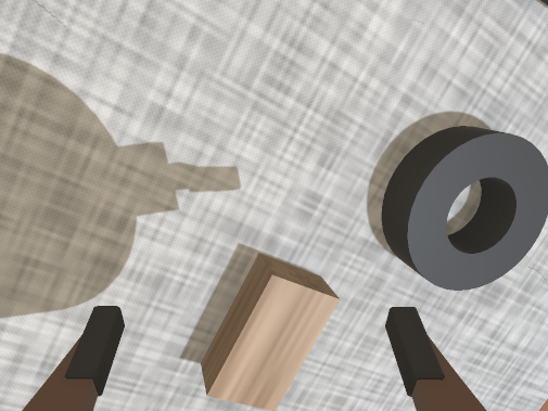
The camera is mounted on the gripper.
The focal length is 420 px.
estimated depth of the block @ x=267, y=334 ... 0.16 meters.
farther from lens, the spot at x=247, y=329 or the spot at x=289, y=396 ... The spot at x=289, y=396.
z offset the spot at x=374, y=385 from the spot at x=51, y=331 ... 0.06 meters.
